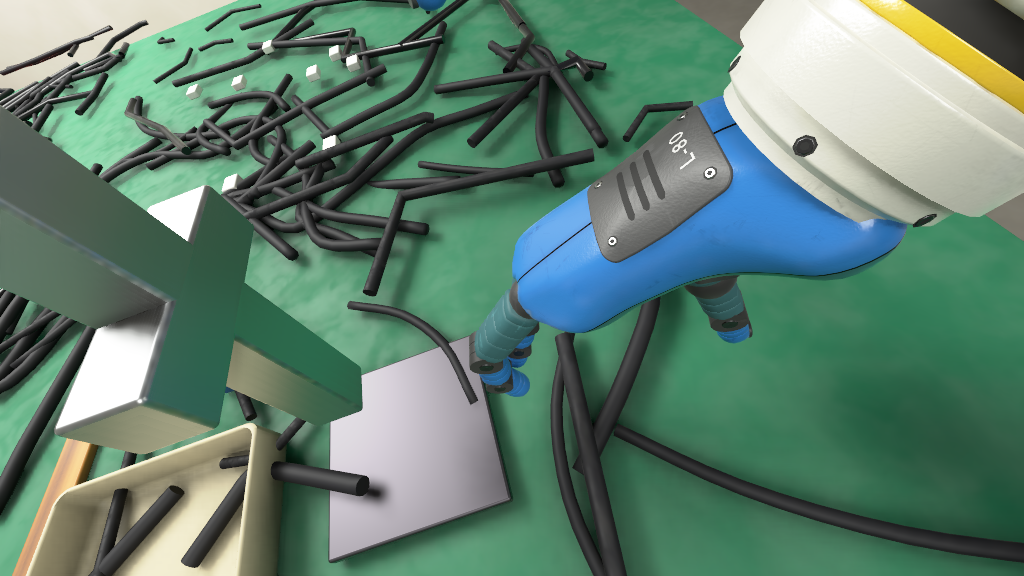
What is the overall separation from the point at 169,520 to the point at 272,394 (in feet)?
0.751

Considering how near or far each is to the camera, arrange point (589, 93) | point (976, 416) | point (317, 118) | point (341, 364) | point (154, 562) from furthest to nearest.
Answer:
point (317, 118)
point (589, 93)
point (154, 562)
point (976, 416)
point (341, 364)

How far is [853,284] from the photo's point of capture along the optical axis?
277 millimetres

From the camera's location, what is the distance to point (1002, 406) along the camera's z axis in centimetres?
22.1

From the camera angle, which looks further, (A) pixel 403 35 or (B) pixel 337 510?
(A) pixel 403 35

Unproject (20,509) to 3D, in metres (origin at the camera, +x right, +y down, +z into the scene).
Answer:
(-0.408, 0.184, 0.336)

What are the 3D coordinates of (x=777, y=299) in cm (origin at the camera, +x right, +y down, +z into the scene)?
(18.6, 0.8, 28.3)

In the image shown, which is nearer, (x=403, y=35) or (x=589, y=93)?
(x=589, y=93)

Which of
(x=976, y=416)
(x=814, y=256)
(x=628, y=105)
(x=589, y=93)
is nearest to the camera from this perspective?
(x=814, y=256)

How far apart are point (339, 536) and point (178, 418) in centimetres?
18.8

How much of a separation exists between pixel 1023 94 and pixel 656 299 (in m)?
0.226

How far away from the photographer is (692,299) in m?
0.298

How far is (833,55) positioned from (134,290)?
17.2 centimetres

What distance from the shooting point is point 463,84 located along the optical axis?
20.42 inches

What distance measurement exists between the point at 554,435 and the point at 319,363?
0.476 ft

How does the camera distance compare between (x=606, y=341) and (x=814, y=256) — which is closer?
(x=814, y=256)

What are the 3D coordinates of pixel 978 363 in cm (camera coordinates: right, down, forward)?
(27.0, 4.4, 23.5)

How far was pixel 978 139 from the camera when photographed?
2.58 inches

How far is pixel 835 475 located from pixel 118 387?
0.312m

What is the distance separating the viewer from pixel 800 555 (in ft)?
0.679

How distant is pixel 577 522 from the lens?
0.224 m

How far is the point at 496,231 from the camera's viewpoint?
38.3cm

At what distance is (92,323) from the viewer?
11.8cm
